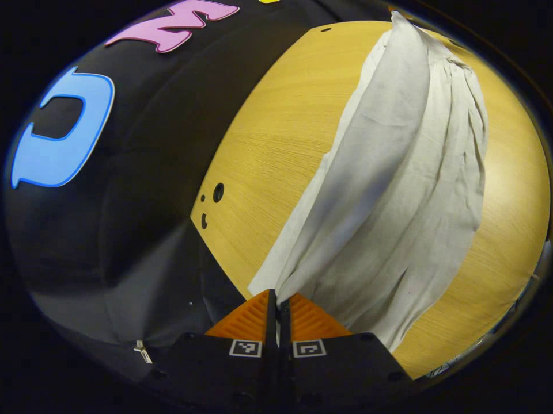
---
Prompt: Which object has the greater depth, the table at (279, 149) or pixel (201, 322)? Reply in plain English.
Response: Pixel (201, 322) is further away.

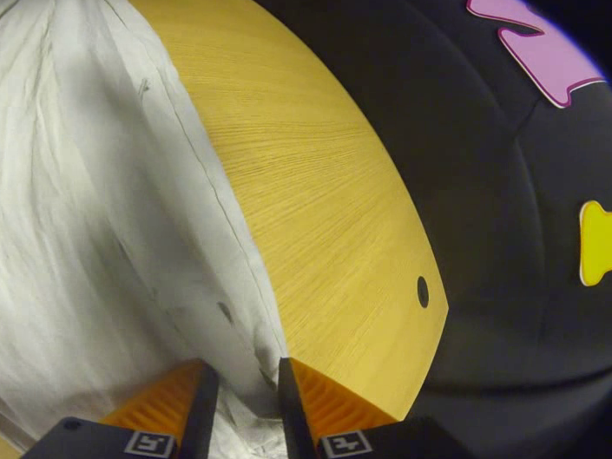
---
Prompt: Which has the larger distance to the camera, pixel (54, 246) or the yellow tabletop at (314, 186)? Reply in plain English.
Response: The yellow tabletop at (314, 186) is further away.

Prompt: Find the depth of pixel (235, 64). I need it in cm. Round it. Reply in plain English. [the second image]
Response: 26 centimeters, roughly.

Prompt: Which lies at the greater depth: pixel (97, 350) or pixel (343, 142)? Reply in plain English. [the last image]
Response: Looks like pixel (343, 142).

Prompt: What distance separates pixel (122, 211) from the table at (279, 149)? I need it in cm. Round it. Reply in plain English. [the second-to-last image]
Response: Roughly 46 centimeters.

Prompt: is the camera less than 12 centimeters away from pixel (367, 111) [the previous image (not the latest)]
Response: no

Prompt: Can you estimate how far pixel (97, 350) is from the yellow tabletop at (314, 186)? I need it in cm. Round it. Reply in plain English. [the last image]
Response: I'd say 22 centimeters.

